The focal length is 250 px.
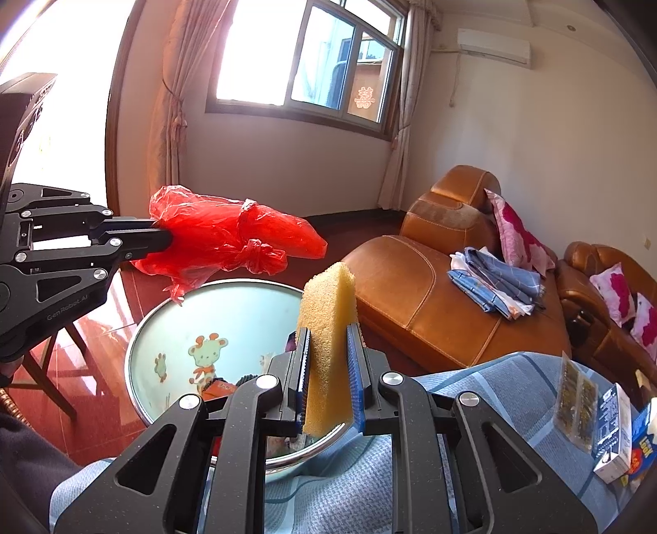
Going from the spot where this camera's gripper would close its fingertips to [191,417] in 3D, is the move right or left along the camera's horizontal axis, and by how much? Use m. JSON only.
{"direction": "left", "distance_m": 0.040}

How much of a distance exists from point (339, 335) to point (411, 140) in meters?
2.869

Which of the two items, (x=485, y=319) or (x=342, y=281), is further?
(x=485, y=319)

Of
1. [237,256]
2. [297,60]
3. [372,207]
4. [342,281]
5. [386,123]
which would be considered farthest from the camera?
[372,207]

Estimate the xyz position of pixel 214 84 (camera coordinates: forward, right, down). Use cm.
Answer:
(99.5, -59.1, -99.6)

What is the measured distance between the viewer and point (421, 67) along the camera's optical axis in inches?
72.29

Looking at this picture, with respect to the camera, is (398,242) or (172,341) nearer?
(172,341)

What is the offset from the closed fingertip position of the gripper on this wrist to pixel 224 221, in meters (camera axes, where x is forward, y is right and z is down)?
(0.039, -0.072, -0.071)

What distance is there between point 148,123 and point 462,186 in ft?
5.588

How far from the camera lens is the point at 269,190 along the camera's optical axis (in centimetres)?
165.5

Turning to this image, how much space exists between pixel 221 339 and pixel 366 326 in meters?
0.685

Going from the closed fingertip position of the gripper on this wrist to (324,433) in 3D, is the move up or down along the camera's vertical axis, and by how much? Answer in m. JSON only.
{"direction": "down", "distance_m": 0.039}

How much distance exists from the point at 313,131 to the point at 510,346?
174.4 centimetres

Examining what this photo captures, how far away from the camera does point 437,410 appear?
66 mm

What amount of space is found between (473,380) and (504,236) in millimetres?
1260

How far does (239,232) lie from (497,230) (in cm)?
142.7

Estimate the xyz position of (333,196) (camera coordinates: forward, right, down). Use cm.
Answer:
(213.7, 7.4, -62.9)

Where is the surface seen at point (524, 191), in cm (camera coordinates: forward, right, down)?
(175.5, 188.0, -73.8)

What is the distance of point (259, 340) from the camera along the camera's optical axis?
0.323 m

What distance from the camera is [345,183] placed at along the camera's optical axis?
7.094 feet

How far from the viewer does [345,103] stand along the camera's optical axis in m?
1.745

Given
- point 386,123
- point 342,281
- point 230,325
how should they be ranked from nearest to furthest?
point 342,281 < point 230,325 < point 386,123

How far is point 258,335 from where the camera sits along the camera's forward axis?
1.047 feet

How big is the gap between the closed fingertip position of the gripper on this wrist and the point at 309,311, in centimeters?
1.7

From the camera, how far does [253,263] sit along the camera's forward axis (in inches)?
6.46

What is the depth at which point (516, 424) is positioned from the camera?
14.5 centimetres
